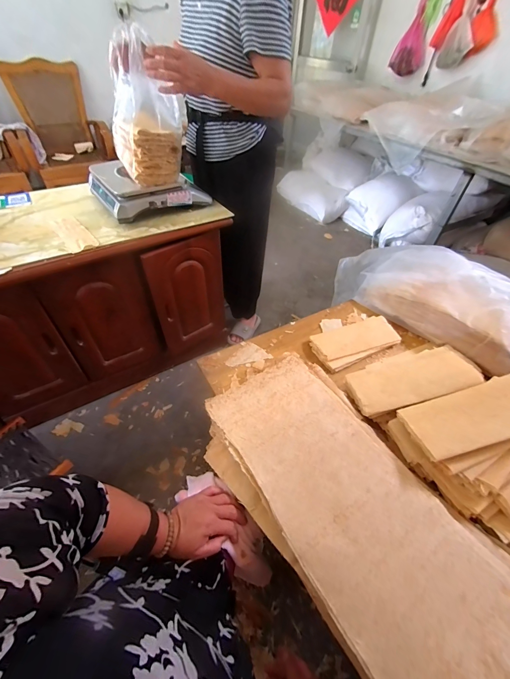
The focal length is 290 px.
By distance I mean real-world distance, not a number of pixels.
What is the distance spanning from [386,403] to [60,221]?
1.147 metres

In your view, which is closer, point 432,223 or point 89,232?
point 89,232

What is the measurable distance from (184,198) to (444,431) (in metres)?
1.010

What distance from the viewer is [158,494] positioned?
1.021 meters

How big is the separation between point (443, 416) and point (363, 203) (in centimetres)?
221.3

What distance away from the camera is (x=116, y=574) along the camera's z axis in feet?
1.498

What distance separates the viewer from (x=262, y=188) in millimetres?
1149

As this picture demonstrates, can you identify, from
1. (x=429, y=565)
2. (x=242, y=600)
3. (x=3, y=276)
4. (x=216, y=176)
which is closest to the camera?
(x=429, y=565)

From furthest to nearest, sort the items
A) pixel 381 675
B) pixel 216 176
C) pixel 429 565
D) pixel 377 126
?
1. pixel 377 126
2. pixel 216 176
3. pixel 429 565
4. pixel 381 675

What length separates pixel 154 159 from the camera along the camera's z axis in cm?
88.4

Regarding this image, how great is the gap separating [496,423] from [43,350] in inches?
51.31

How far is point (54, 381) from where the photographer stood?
1119 mm

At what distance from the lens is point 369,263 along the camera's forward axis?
1187 mm

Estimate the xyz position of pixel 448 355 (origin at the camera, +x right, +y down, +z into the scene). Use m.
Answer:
(0.472, 0.040, 0.713)

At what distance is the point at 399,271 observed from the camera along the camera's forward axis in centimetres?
103.3

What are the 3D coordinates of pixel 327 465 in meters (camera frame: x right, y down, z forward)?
(0.145, 0.254, 0.590)

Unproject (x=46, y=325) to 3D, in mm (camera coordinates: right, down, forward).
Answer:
(-689, -47, 969)

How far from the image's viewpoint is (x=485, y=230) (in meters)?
2.115

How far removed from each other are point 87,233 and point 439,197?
82.09 inches

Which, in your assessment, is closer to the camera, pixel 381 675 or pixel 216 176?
pixel 381 675

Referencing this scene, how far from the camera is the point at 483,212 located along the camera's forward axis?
2.144m

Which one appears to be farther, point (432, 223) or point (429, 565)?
point (432, 223)

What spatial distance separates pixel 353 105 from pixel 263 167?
5.495 ft
